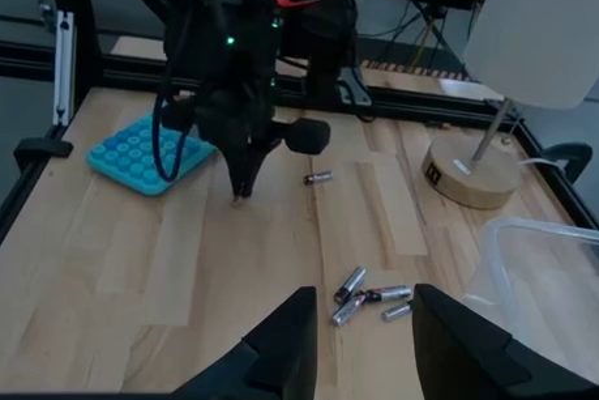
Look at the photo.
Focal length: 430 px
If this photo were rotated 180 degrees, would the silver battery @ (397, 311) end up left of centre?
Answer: Yes.
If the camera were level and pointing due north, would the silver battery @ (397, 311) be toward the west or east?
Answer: East.
